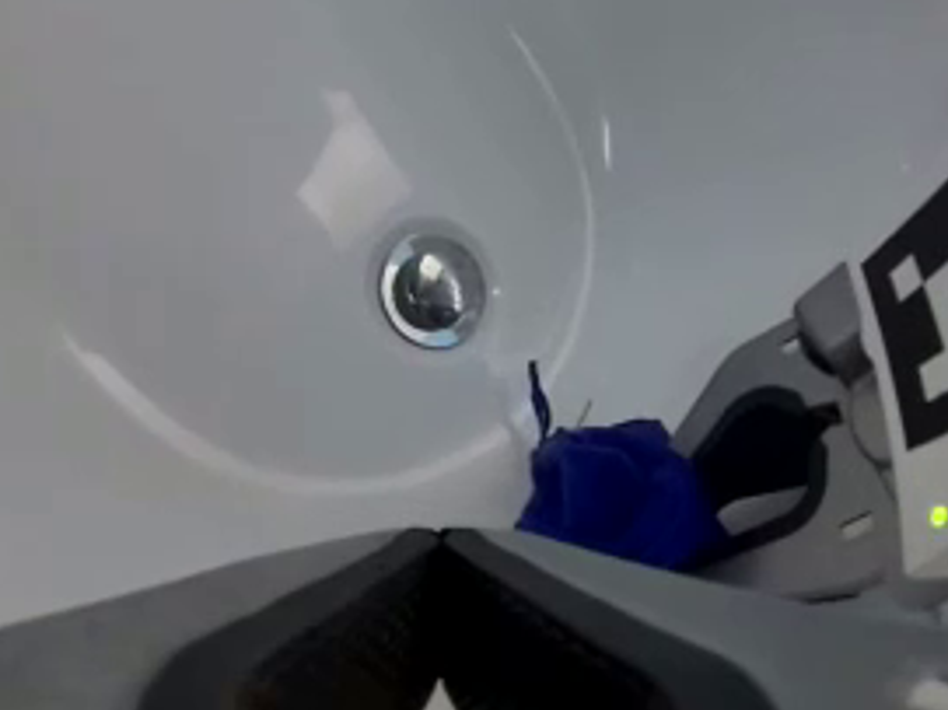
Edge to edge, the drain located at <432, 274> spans 0.064m.
